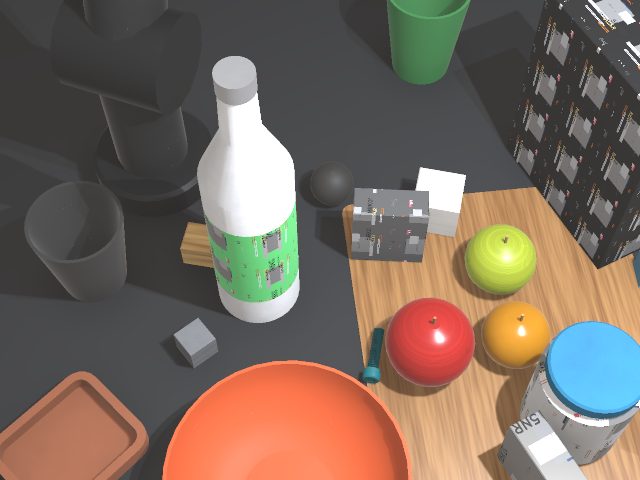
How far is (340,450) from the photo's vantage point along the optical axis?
2.732 feet

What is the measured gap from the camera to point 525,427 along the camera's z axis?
777mm

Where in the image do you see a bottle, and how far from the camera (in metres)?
(249, 202), 0.744 metres

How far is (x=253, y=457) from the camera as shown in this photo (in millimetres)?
833

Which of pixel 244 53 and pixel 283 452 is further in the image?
pixel 244 53

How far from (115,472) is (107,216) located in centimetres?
23.2

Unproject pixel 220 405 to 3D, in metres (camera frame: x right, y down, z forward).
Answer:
(-0.083, 0.139, 0.822)

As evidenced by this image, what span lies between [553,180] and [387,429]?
0.30 meters

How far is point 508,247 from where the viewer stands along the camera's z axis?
0.88 metres

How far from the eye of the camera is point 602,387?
0.75 m

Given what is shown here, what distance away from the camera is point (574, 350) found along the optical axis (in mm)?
764

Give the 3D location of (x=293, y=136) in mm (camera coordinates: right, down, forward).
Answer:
(-28, -107, 1020)

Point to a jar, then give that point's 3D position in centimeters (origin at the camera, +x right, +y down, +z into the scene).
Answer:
(586, 387), at (20.3, 11.2, 74.7)

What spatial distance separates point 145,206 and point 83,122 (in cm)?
14.7

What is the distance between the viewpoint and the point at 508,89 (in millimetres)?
1052

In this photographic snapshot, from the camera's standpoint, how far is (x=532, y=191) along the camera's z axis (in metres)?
0.98

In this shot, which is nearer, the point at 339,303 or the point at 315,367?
the point at 315,367

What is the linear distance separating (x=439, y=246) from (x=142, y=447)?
336mm
